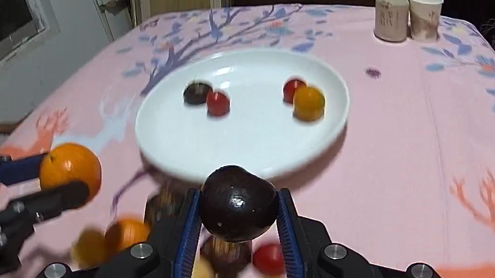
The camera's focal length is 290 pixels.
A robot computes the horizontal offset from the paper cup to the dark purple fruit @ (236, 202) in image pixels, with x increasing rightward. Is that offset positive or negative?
negative
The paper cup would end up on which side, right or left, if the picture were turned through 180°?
left
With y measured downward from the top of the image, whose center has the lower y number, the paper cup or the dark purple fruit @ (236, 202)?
the paper cup
